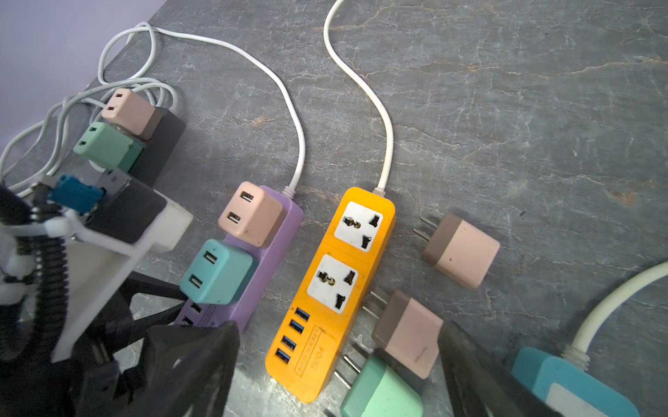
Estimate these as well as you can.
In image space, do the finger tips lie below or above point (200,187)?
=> The finger tips appear below point (200,187) in the photo.
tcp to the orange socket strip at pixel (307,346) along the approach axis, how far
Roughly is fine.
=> Still 52mm.
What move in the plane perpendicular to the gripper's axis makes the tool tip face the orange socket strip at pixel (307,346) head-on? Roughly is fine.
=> You'd go 21mm to the left and 88mm down.
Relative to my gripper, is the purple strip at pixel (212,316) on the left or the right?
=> Left.
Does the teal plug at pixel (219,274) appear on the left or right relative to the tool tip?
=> Left, as far as I can tell.
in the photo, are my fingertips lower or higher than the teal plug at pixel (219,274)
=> The fingertips are lower in the photo.
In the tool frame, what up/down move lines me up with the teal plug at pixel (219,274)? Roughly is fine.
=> The TCP, moving up or down in gripper coordinates to center on the teal plug at pixel (219,274), needs to go 35mm down.
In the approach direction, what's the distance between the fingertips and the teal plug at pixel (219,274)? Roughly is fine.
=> Still 70mm.
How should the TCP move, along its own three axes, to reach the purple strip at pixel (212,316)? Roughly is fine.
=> Shift 108mm to the left, 90mm down and 80mm forward.
